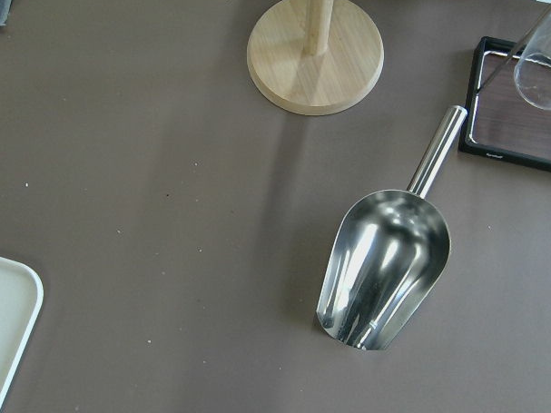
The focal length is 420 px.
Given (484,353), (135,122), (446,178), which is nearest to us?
(484,353)

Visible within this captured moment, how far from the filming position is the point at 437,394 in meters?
0.372

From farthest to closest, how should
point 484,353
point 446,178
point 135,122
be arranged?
point 135,122, point 446,178, point 484,353

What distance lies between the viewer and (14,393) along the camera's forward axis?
0.383 metres

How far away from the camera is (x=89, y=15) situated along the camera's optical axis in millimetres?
495

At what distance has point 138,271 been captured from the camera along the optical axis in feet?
1.346

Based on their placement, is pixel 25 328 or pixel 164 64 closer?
pixel 25 328

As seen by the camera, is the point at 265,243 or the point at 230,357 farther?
the point at 265,243

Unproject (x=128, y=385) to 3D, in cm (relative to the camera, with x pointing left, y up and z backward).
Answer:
(13.4, -16.3, -38.2)

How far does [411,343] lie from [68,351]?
318 mm

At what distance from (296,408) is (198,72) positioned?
0.359m

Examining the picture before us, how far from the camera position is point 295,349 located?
0.386 m

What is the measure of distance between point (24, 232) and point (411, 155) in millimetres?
402

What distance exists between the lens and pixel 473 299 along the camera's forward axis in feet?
1.292

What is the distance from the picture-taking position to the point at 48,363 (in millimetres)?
389

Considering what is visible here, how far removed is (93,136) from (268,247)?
224 mm

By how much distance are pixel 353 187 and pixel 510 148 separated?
16.5 centimetres

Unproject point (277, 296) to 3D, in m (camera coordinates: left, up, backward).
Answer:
(-0.002, -0.086, -0.400)

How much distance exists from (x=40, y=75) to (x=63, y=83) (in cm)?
2.9

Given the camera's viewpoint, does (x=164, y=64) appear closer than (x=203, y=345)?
No

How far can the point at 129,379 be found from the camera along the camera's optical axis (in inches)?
15.08

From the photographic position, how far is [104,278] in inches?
16.12

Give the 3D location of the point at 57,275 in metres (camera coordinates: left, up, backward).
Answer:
(0.213, -0.068, -0.411)
